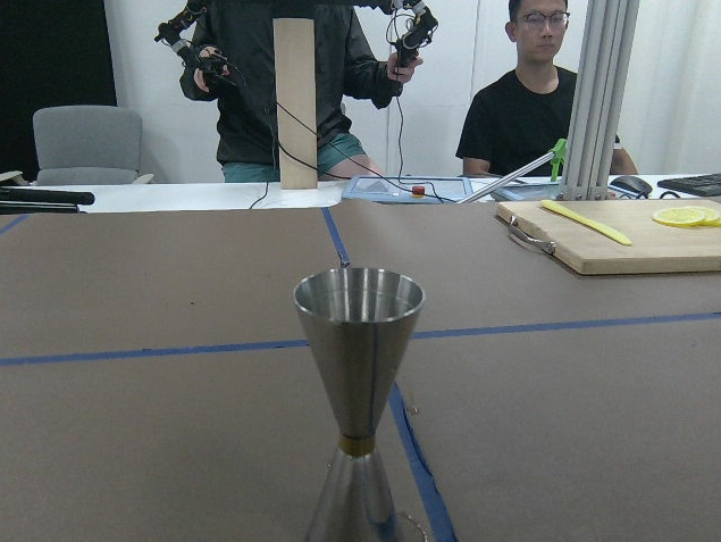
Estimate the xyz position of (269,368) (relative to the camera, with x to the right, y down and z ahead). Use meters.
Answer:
(-0.062, 0.067, 0.363)

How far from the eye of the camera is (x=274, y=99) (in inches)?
63.06

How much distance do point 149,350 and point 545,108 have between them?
1717 mm

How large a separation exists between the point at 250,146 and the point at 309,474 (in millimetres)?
1504

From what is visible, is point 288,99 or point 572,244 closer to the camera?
point 572,244

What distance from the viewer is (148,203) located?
1207 mm

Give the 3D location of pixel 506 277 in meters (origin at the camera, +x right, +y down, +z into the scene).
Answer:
(0.146, 0.007, 0.525)

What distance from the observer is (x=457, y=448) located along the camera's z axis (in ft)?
0.949

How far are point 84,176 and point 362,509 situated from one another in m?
2.330

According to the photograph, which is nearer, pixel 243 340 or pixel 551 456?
pixel 551 456

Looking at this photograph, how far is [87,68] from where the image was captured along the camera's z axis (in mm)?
2211

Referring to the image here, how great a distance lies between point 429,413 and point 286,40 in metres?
1.136

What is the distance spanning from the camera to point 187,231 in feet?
2.157

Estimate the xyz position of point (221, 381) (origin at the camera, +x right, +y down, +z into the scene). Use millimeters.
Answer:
(-92, 73, 349)

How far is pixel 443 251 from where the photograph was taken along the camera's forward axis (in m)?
0.596

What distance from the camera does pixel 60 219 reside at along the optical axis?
70.0cm

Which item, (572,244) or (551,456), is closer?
(551,456)

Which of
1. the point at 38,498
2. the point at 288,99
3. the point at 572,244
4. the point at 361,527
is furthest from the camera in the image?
the point at 288,99

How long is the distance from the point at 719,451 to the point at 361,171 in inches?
55.56

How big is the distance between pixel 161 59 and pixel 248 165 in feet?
3.409

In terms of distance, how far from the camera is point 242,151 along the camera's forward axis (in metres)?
1.662

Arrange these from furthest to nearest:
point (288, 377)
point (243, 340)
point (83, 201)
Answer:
point (83, 201) → point (243, 340) → point (288, 377)

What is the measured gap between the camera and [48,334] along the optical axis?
40.5 cm
